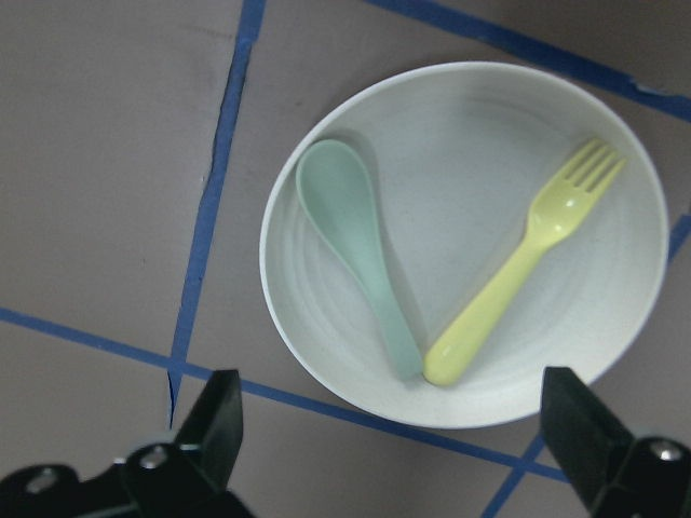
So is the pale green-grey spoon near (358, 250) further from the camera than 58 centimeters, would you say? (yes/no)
no
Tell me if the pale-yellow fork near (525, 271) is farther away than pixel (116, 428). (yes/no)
no
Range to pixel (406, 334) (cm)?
29.2 centimeters
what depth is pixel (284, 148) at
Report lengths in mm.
255 millimeters
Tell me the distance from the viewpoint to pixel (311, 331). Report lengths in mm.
286 millimeters
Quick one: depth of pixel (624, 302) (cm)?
26.3 centimeters
